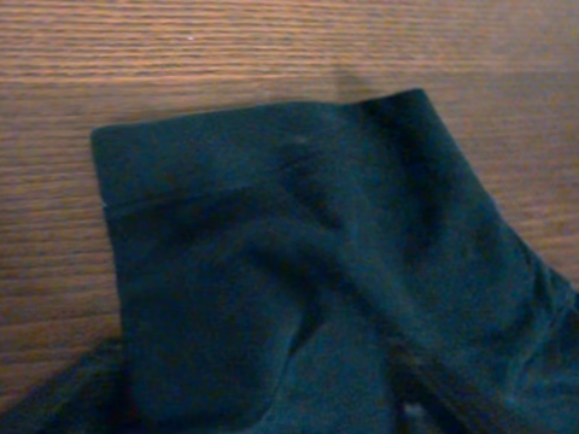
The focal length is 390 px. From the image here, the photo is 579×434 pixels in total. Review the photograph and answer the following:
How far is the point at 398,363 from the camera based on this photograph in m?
0.088

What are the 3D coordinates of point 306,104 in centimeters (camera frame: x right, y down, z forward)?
(0.6, -3.8, 13.2)

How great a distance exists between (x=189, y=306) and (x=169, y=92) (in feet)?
0.223

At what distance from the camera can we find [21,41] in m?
0.114

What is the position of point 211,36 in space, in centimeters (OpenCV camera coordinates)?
(-2.6, -6.1, 13.0)

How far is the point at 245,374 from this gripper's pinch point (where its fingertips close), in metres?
0.016

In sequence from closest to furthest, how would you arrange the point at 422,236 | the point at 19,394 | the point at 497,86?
the point at 19,394
the point at 422,236
the point at 497,86

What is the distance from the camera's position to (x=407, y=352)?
3.39 inches

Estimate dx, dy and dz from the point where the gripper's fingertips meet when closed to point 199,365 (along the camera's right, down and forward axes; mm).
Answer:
(-16, 7, 11)

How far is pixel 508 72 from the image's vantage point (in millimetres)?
157

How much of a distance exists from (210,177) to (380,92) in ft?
0.228

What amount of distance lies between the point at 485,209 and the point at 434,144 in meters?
0.027

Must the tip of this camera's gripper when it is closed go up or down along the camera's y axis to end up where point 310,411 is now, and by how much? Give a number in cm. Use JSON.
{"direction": "down", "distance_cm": 2.2}

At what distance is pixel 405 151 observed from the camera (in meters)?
0.134

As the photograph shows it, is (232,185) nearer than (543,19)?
Yes

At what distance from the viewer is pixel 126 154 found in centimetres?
11.5

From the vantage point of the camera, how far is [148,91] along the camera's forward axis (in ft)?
0.399

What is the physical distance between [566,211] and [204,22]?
0.148 meters

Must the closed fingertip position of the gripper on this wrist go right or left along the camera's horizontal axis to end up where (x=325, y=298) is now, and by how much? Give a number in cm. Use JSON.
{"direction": "right", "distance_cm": 1.9}

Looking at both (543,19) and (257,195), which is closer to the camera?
(257,195)

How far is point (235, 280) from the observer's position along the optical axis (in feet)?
0.371

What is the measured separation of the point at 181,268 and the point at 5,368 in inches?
2.12

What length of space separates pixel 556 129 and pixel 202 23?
0.139 m

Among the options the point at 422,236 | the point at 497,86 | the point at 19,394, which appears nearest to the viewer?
the point at 19,394

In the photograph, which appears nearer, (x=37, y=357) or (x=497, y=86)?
(x=37, y=357)

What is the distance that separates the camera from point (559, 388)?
0.437ft

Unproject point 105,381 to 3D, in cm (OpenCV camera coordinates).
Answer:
(-3.9, 3.5, 7.9)
